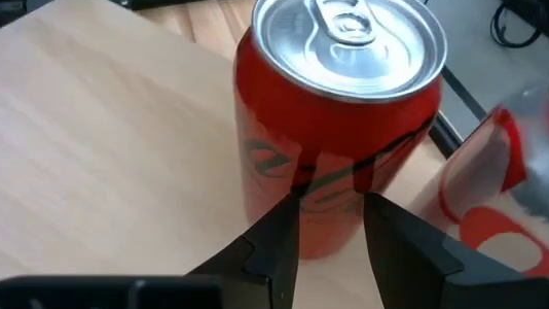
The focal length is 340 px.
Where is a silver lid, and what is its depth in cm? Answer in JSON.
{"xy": [349, 36], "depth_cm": 9.0}
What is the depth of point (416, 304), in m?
0.069
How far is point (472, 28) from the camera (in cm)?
200.3
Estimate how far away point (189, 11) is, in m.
0.506
